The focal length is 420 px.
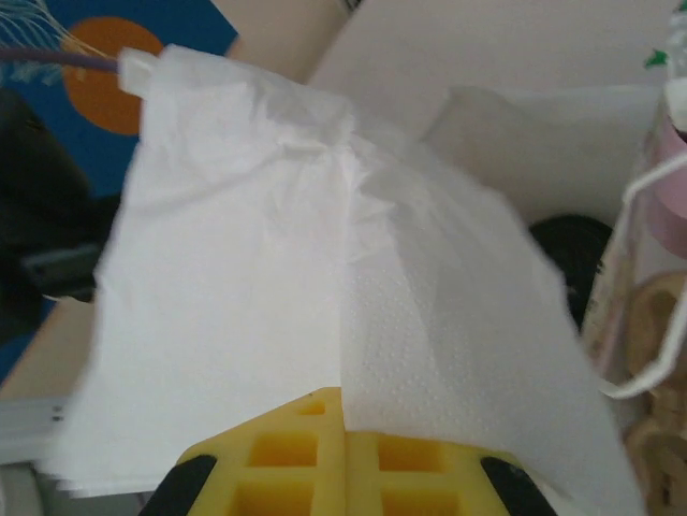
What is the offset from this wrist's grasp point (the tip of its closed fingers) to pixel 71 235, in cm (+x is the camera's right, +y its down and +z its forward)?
(-16.0, -4.7, 15.2)

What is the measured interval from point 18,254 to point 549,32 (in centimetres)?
64.4

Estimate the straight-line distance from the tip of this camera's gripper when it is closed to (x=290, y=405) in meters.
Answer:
0.018

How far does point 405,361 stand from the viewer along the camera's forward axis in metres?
0.078

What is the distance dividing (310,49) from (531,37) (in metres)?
0.433

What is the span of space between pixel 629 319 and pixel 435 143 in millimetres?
220

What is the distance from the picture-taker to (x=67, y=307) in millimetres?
683

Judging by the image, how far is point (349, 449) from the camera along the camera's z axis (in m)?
0.065

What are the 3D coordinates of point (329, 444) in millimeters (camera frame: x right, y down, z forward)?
(-2, 30, 67)

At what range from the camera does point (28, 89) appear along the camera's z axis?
0.544 meters

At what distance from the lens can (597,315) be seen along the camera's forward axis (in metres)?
0.193

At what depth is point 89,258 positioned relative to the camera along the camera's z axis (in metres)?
0.251

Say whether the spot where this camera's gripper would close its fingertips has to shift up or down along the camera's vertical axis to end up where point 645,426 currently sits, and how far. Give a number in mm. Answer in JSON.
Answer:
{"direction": "down", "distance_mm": 89}

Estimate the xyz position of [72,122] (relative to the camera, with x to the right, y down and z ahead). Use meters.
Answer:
(-0.380, -0.192, 0.590)

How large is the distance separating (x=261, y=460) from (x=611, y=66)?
60.9cm

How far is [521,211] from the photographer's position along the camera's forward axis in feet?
1.150

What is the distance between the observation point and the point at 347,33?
2.593 ft

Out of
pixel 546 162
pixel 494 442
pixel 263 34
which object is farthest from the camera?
pixel 263 34

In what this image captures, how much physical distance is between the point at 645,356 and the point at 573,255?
0.355ft

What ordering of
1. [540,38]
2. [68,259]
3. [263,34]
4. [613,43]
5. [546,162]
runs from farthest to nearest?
1. [263,34]
2. [540,38]
3. [613,43]
4. [546,162]
5. [68,259]

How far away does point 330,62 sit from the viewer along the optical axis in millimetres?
783

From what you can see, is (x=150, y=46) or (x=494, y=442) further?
(x=150, y=46)

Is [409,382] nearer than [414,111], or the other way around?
[409,382]

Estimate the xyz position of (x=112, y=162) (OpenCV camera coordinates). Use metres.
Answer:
(-0.354, -0.147, 0.647)

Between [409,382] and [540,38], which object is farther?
[540,38]

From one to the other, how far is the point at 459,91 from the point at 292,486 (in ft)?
0.834

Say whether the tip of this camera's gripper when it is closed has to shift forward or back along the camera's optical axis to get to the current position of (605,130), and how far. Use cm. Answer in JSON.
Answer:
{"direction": "forward", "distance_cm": 13.6}
